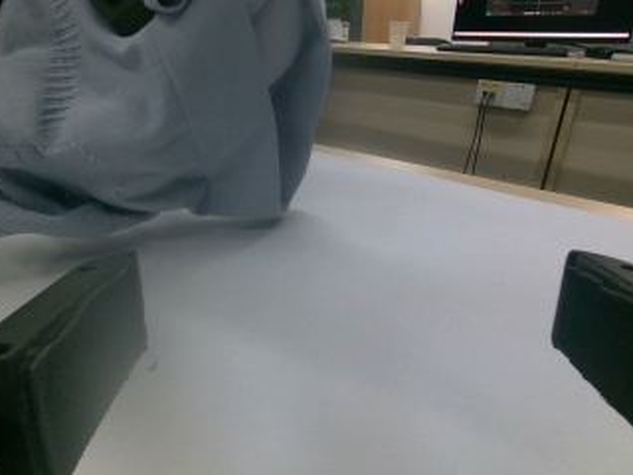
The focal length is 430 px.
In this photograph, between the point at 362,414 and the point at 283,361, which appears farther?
the point at 283,361

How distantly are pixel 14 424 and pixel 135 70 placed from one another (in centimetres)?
22.0

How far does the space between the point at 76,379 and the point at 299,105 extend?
26.6 centimetres

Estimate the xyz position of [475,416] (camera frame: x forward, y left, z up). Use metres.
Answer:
(0.189, -0.070, -0.079)

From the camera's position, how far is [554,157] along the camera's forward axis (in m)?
1.348

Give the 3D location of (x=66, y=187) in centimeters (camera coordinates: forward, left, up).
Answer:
(25.8, 15.2, 3.1)

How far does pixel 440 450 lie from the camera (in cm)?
17.4

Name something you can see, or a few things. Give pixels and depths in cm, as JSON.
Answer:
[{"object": "cloth", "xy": [139, 119], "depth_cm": 23.7}]

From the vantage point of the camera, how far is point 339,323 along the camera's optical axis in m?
0.244

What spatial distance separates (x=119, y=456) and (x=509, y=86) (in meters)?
1.448

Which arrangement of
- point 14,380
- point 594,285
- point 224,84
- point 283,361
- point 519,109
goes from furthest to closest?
1. point 519,109
2. point 224,84
3. point 283,361
4. point 594,285
5. point 14,380

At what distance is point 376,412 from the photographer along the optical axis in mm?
190

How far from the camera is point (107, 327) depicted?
0.242 feet

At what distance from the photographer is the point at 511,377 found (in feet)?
0.690

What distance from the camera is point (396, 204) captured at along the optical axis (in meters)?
0.405

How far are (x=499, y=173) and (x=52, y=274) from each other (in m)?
1.436

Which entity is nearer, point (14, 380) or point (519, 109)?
point (14, 380)

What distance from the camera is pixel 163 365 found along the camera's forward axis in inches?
8.32
